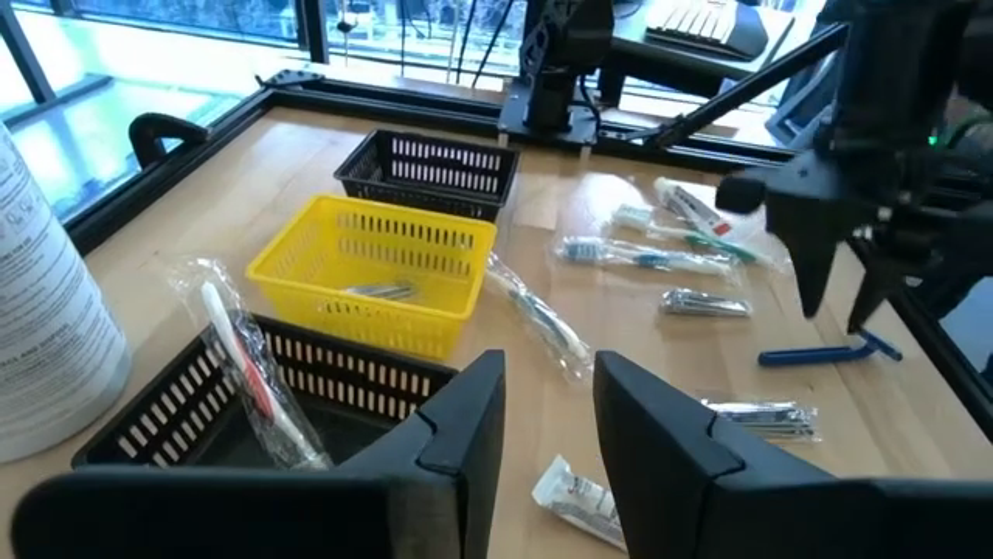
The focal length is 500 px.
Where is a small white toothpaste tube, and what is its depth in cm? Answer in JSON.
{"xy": [567, 494], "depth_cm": 27.5}
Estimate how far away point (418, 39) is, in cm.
276.4
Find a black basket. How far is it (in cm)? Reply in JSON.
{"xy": [405, 170], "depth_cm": 53.3}
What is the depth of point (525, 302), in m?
0.411
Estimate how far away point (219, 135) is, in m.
0.561
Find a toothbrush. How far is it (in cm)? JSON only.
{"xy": [584, 249], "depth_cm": 47.6}
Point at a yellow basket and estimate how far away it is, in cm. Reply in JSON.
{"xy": [352, 243], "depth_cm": 42.3}
